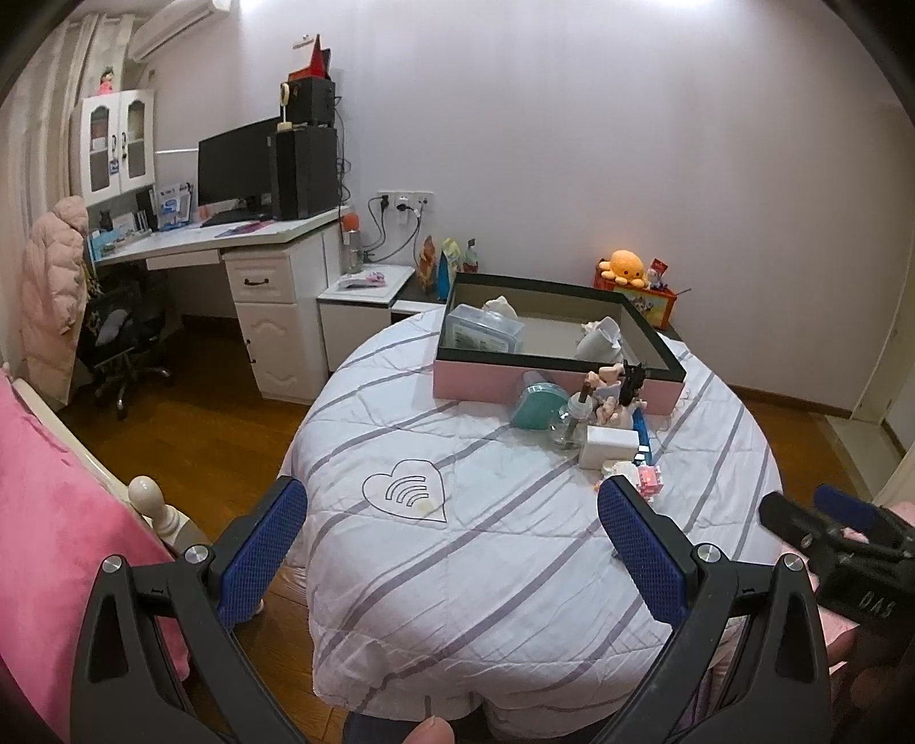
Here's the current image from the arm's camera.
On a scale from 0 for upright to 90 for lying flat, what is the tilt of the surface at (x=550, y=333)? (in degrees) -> approximately 87°
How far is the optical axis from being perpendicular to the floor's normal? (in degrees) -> approximately 35°
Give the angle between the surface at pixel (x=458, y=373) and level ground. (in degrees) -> approximately 86°
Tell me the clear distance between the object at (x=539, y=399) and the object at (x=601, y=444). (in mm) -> approximately 37 millimetres
